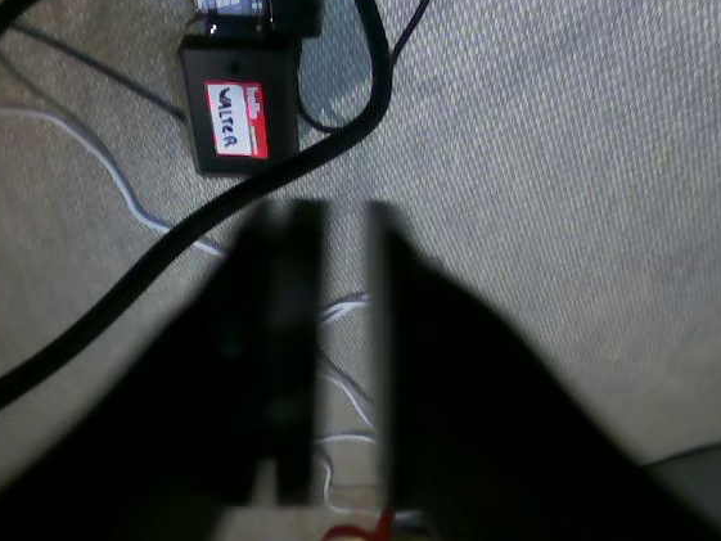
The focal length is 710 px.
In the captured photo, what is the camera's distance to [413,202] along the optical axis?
77.7 centimetres

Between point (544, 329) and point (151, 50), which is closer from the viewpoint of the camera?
point (151, 50)

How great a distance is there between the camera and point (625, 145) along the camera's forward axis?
28.48 inches

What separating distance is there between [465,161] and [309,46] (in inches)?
7.80

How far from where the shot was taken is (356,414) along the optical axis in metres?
1.012

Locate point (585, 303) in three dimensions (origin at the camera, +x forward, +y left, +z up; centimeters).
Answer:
(86.4, -27.2, -4.2)

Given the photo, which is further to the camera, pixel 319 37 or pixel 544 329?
pixel 544 329

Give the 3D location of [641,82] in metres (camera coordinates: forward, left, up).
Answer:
(0.681, -0.263, 0.174)

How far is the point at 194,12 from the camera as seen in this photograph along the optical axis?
64.1 cm

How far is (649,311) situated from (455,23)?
43.8 centimetres

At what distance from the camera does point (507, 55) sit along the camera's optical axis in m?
0.668

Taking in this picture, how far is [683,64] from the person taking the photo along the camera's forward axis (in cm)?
66.9

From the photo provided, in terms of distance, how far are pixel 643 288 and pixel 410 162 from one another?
328 mm

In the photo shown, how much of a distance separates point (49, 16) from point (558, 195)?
1.750 feet

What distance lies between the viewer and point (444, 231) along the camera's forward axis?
0.801m

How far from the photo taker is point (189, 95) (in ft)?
2.030

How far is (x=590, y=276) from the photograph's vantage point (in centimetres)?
83.6

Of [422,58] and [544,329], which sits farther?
[544,329]

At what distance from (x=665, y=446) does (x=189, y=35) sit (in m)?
0.871

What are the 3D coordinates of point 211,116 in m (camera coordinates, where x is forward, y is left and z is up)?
(0.626, 0.132, 0.135)

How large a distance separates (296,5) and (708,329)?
635 mm
